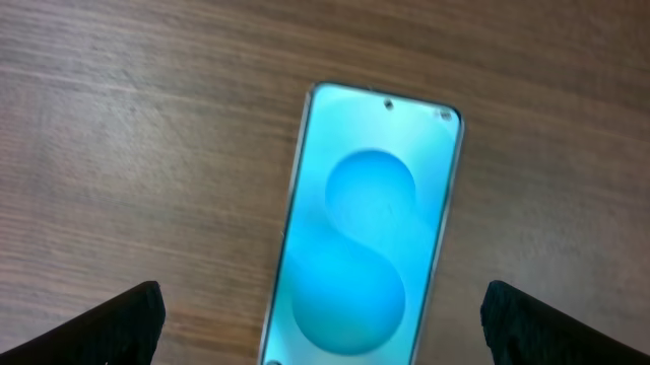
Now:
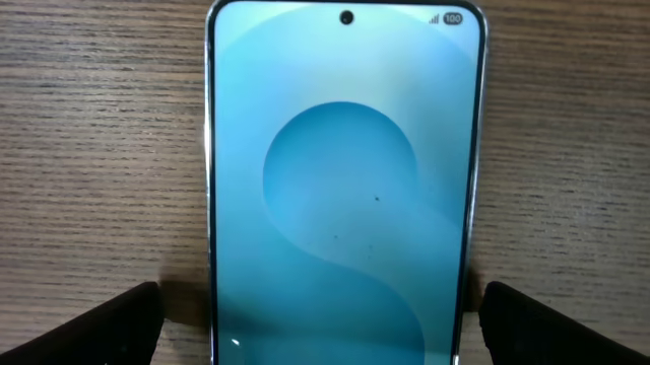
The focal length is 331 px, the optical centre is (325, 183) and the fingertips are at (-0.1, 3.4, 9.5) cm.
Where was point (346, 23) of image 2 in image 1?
[388, 109]
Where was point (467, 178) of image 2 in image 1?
[442, 205]
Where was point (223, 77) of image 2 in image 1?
[315, 126]
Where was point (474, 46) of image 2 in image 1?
[455, 131]
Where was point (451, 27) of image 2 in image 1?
[444, 120]
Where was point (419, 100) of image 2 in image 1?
[422, 156]
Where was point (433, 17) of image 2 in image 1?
[435, 114]
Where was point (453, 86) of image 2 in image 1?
[440, 151]
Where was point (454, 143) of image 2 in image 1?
[436, 183]
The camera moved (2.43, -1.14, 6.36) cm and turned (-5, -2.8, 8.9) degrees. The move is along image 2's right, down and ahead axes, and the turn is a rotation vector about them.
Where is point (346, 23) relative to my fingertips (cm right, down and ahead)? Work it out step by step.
Match in image 1: (388, 109)
Lens distortion: small
Corrected for the turn = (388, 109) rotated by (5, 2.8, -8.9) degrees = (392, 67)
Shift in x = 392 - 346 = 46 px
Pixels from centre = 392 - 325 = 67 px
Depth = (focal length * move right - pixels from centre * move ahead) / shift = (331 * 2.43 - 67 * 6.36) / 46 = (804.33 - 426.12) / 46 = 378.21 / 46 = 8.2 cm
Right of the camera = (x - centre x) * depth / focal length = (346 - 325) * 8.2 / 331 = 0.5 cm
Down from the camera = (y - centre y) * depth / focal length = (23 - 183) * 8.2 / 331 = -4.0 cm
From the fingertips = (right, down, depth) - fingertips = (0.5, -4.0, 8.2) - (-0.1, 3.4, 9.5) = (0.6, -7.4, -1.3) cm
Is that point where the fingertips would close? no
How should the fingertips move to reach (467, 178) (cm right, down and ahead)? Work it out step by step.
Match in image 1: (442, 205)
Lens distortion: small
Corrected for the turn = (442, 205) rotated by (5, 2.8, -8.9) degrees = (460, 156)
Shift in y = 156 - 178 = -22 px
Pixels from centre = 156 - 183 = -27 px
Depth = (focal length * move down - pixels from centre * move ahead) / shift = (331 * (-1.14) - (-27) * 6.36) / (-22) = (-377.34 - (-171.72)) / (-22) = -205.62 / (-22) = 9.3 cm
Right of the camera = (x - centre x) * depth / focal length = (467 - 325) * 9.3 / 331 = 4.0 cm
Down from the camera = (y - centre y) * depth / focal length = (178 - 183) * 9.3 / 331 = -0.1 cm
From the fingertips = (right, down, depth) - fingertips = (4.0, -0.1, 9.3) - (-0.1, 3.4, 9.5) = (4.1, -3.5, -0.2) cm
Is that point where the fingertips would close? no
